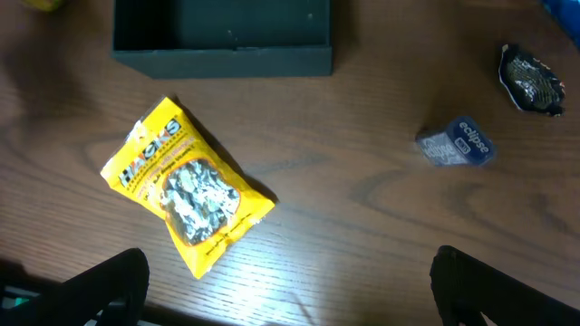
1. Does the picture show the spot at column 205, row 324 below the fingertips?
Yes.
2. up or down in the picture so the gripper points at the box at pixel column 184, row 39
Up.
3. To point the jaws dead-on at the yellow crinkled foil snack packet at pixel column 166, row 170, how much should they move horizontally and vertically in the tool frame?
12.5cm left, 6.2cm down.
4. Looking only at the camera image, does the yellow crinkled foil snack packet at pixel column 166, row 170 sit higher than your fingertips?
Yes.
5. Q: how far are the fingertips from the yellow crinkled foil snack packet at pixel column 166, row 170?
24.1cm.
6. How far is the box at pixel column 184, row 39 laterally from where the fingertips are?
11.8cm left.
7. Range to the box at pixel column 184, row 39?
33.0cm.
